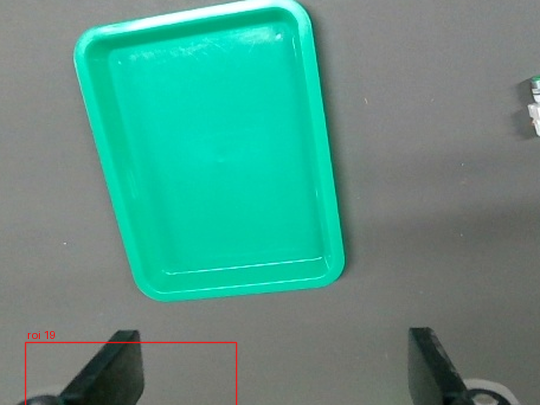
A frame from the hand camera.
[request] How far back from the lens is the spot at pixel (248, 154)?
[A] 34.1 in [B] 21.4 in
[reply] B
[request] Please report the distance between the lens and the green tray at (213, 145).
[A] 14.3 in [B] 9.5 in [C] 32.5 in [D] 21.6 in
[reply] D
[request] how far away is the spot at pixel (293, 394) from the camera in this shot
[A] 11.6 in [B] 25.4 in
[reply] B
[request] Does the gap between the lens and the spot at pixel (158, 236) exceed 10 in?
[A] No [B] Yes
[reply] B
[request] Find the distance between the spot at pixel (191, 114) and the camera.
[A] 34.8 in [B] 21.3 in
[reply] B
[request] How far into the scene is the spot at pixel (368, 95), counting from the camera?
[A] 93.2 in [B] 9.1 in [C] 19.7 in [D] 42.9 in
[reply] C
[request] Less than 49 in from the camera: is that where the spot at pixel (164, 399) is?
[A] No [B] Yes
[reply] B
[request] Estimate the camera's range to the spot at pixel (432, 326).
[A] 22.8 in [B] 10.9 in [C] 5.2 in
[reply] A
